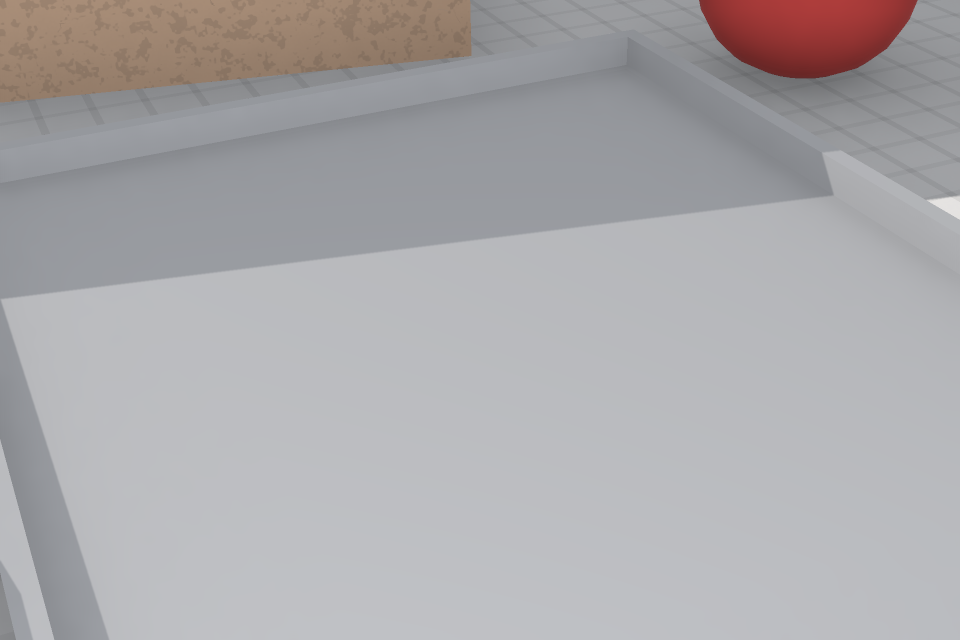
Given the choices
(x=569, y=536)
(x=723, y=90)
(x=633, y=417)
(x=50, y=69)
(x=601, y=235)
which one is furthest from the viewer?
(x=50, y=69)

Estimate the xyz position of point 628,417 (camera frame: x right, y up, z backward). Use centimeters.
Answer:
(2.6, -1.7, -24.0)

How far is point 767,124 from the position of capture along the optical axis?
331 mm

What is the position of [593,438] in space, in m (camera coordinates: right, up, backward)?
(0.019, -0.020, -0.235)

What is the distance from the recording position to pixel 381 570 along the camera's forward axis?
0.207 m

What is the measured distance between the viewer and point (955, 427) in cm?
23.5

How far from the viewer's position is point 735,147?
33.8cm

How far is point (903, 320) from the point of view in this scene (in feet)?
0.873

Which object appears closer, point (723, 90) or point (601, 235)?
point (601, 235)

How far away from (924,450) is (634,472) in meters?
0.049

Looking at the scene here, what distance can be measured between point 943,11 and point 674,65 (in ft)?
0.391

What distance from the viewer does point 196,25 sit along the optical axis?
15.05 inches

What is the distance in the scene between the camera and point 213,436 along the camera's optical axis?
0.237 metres

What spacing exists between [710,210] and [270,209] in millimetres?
100

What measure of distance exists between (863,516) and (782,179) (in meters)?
0.124

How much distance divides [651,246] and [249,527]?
11.7cm

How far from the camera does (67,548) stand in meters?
0.213

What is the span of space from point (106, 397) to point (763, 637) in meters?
0.125

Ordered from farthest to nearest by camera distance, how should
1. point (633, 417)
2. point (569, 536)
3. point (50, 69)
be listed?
point (50, 69) → point (633, 417) → point (569, 536)

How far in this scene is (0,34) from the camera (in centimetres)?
37.1

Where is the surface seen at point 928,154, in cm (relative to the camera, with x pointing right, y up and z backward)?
(11.1, 4.1, -33.9)

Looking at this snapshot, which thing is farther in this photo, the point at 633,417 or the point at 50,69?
the point at 50,69

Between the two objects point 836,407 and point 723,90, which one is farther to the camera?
point 723,90
